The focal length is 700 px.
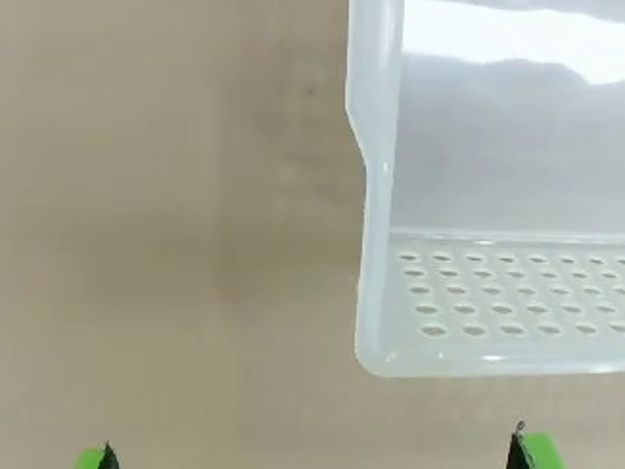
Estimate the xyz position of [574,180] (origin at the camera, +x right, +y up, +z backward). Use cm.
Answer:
(9.8, 2.0, -24.7)

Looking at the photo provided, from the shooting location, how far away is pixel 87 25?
0.730ft

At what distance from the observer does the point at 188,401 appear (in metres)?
0.273

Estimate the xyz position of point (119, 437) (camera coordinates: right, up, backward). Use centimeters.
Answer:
(-8.2, -8.6, -27.9)

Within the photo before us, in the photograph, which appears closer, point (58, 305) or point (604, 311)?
point (604, 311)

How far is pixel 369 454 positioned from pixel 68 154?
173 mm

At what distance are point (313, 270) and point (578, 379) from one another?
12.4cm

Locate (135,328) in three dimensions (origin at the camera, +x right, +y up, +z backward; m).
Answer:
(-0.069, -0.036, -0.262)

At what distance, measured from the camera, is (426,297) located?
21.2 cm

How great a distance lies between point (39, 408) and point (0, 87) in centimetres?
13.5

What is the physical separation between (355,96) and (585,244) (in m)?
0.140

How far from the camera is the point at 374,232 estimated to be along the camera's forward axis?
17.4 cm

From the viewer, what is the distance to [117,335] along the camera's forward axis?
263mm

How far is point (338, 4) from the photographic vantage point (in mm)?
223

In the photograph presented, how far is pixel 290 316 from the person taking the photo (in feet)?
0.860

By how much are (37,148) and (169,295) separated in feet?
0.243

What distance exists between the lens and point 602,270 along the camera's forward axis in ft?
0.773

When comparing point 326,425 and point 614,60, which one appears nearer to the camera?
point 614,60

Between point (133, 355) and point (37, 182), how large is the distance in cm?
7.7

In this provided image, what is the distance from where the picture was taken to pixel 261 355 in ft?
0.877
